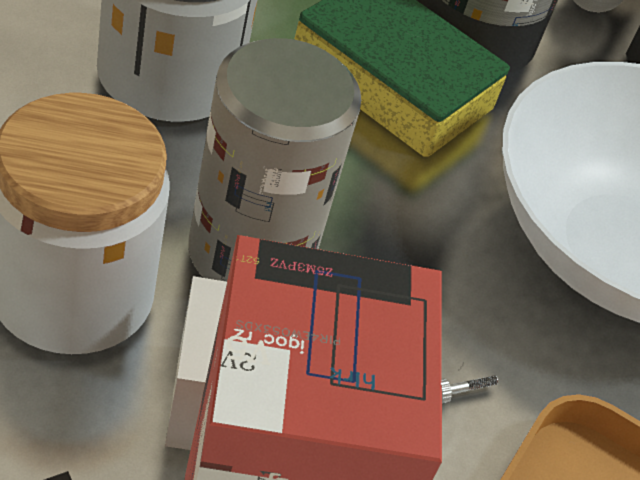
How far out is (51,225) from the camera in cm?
50.2

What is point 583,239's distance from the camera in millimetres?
681

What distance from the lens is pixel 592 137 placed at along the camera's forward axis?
0.713 m

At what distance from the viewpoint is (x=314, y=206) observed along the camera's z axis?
0.567m

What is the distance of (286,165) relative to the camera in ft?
1.759

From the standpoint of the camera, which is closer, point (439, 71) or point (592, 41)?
point (439, 71)

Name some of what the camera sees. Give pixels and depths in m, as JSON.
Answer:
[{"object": "sponge", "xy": [408, 66], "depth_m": 0.701}, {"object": "jar", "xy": [79, 221], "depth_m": 0.499}]

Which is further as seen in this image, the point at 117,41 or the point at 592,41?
the point at 592,41

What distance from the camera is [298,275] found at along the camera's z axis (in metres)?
0.390

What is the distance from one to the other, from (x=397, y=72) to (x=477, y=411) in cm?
20.9

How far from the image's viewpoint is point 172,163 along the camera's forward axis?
66.4 cm

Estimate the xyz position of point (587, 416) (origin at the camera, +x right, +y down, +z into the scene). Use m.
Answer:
(0.131, 0.086, 0.593)

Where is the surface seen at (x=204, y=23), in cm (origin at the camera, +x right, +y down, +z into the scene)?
(-6.0, -11.2, 62.7)

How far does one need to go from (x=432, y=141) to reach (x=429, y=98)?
25 millimetres

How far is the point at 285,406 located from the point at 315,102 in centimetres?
21.0

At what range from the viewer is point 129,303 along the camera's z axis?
1.820ft

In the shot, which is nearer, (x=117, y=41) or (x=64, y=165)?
(x=64, y=165)

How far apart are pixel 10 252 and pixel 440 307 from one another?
0.710 ft
